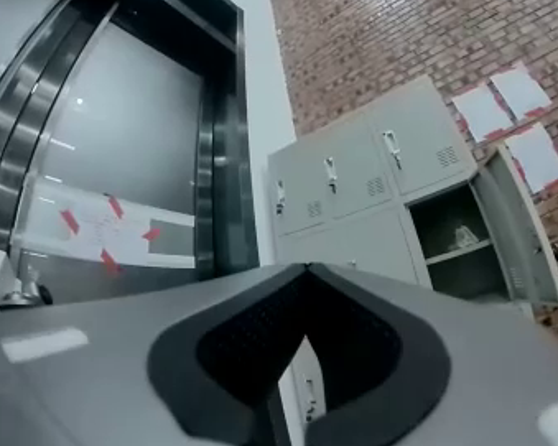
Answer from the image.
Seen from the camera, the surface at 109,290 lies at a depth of 84.7 centimeters.
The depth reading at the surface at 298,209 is 115.0 centimeters.
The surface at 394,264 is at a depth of 85.7 centimeters.
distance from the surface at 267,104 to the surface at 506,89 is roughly 143.9 centimeters
